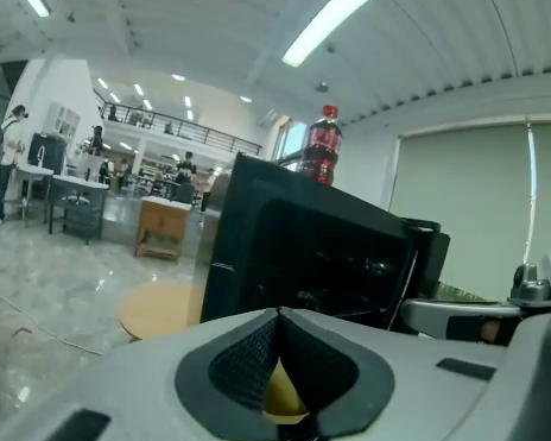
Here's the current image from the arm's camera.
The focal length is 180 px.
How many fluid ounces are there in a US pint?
There are 16 US fluid ounces in a US pint.

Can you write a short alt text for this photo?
A wide-angle view from a gripper shows a black, box-shaped appliance with a bottle on top in a large, bright workshop-like room.

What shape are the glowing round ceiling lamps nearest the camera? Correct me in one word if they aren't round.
Tubular

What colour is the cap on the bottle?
The bottle's cap is red.

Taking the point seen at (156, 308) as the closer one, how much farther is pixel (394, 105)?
Approx. 1.42 m.

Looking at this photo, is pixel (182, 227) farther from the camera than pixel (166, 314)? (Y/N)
Y.

